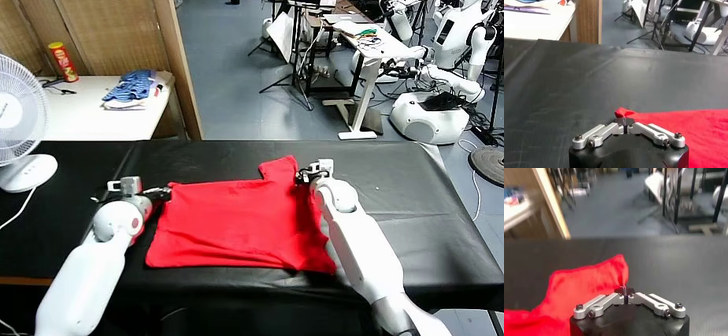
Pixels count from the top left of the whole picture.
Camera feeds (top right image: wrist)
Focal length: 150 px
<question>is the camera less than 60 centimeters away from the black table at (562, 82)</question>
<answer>Yes.</answer>
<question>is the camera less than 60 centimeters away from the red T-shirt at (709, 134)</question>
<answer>Yes.</answer>
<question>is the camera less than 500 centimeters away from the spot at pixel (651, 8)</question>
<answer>Yes.</answer>
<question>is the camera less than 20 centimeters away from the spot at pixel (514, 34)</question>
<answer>No.</answer>
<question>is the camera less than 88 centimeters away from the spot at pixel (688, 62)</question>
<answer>Yes.</answer>
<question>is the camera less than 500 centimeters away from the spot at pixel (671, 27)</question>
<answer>Yes.</answer>
